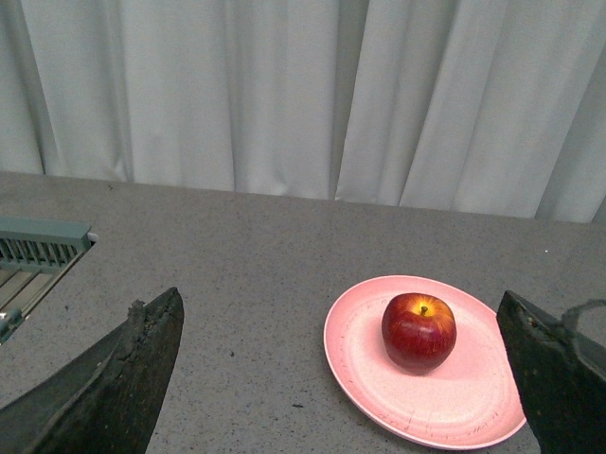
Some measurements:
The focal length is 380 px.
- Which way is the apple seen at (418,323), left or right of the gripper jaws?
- Right.
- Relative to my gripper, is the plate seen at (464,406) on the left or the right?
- Right.
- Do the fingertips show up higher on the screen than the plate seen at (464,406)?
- Yes.
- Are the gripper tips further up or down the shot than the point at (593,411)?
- Up.
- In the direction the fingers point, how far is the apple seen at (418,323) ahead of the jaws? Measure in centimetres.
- 20.6 centimetres.
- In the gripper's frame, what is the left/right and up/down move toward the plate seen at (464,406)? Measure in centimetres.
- 15.4 centimetres to the right, 27.5 centimetres down.
